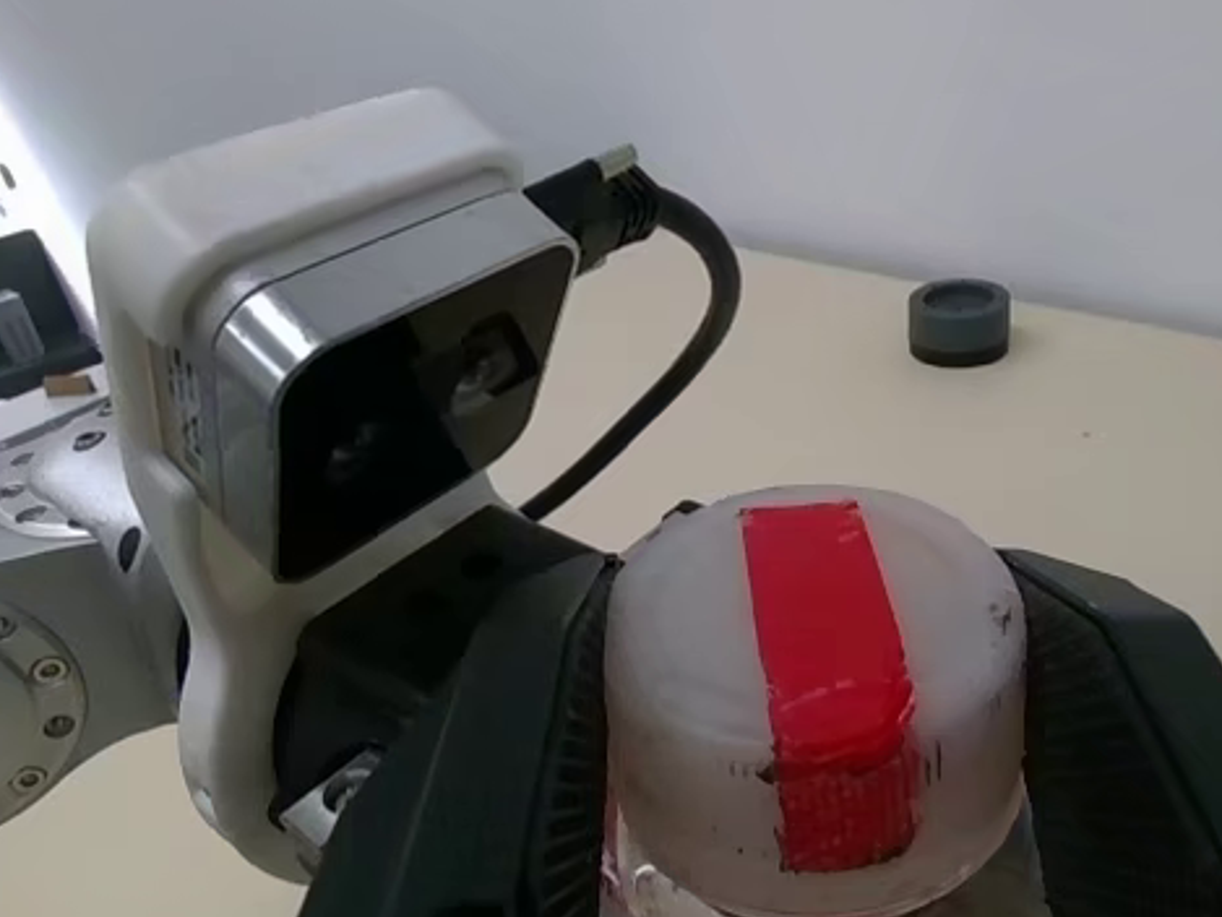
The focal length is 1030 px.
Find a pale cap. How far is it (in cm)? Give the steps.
Location: (816, 644)
Opposite edges: (611, 709), (1022, 709)
Apparent span = 1022 - 611 = 411 px
True span ≈ 3.5 cm
Depth = focal length * true span / apparent span = 1030 * 3.5 / 411 = 8.8 cm
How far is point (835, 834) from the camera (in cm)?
8.3
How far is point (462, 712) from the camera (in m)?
0.070
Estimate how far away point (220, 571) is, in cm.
13.2
